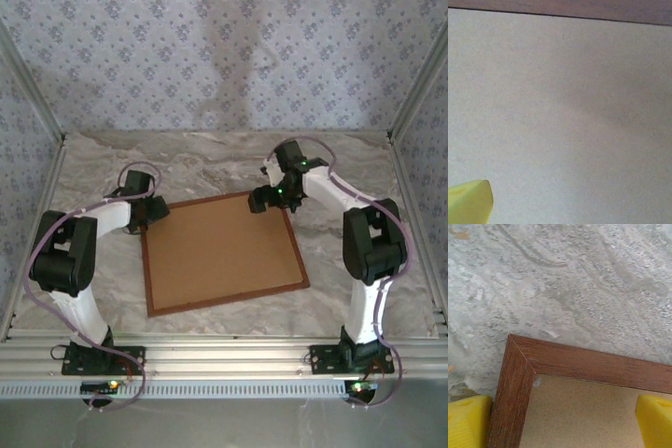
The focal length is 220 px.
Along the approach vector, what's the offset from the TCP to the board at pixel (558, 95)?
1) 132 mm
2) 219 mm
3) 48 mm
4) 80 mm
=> 4) 80 mm
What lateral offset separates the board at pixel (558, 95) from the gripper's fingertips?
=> 18 mm to the left.
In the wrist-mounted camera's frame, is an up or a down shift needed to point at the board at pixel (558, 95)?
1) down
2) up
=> 2) up
